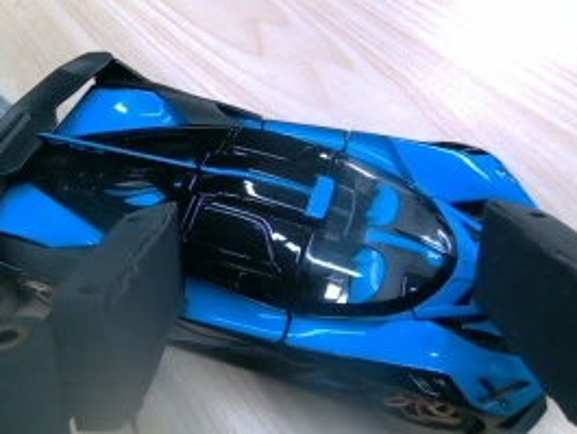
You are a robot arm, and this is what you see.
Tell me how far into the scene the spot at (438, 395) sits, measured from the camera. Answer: Approximately 3.6 inches
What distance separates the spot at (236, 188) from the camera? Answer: Approximately 4.2 inches
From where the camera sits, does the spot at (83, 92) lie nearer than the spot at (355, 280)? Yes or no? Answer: No
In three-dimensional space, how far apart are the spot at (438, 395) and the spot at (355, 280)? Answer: Approximately 1.1 inches
